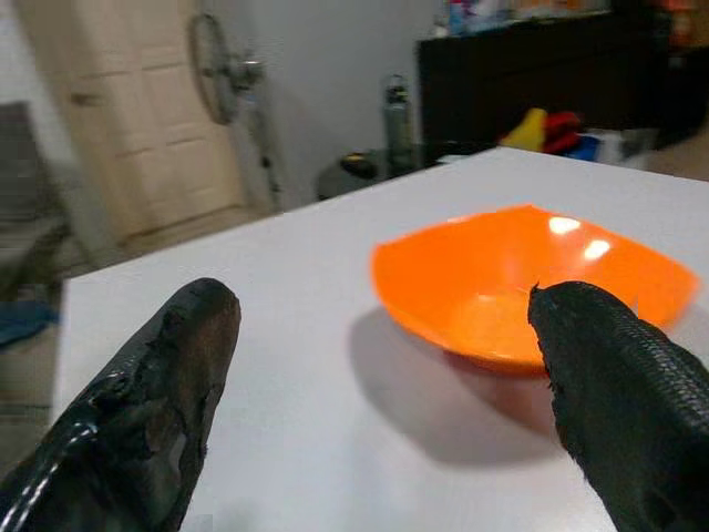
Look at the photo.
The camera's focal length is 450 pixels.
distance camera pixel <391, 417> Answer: ~0.291 m
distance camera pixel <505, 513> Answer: ~0.226 m
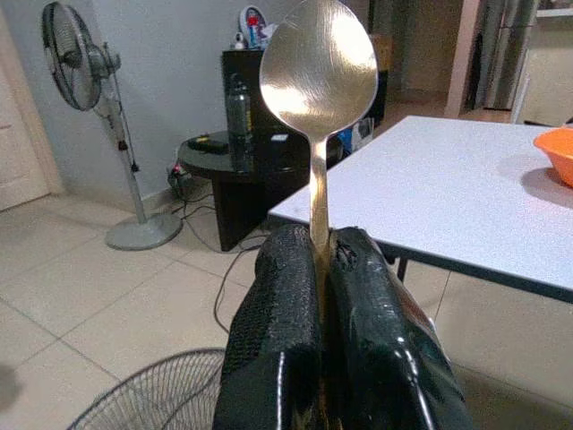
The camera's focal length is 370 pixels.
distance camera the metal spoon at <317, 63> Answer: ~0.118 m
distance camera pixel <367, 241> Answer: ~0.085 m
